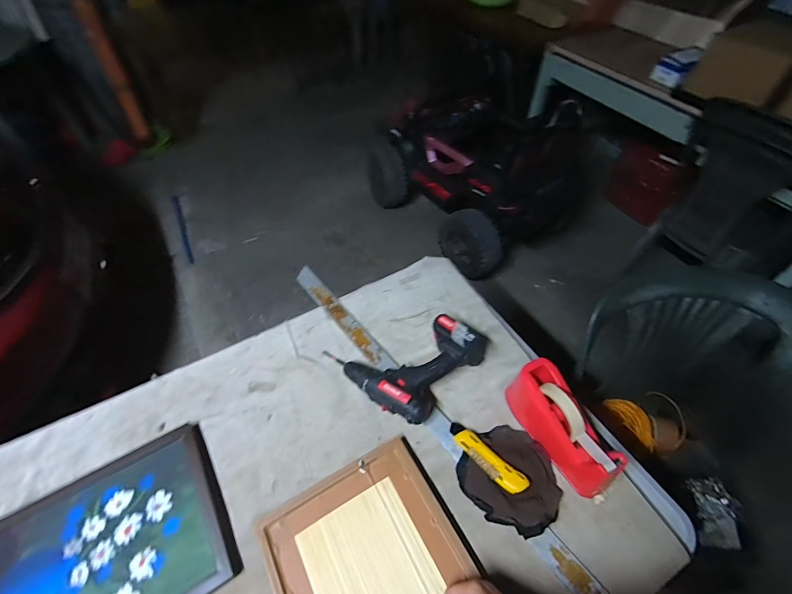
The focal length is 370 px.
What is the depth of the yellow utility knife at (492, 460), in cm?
61.2
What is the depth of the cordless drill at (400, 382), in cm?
72.4
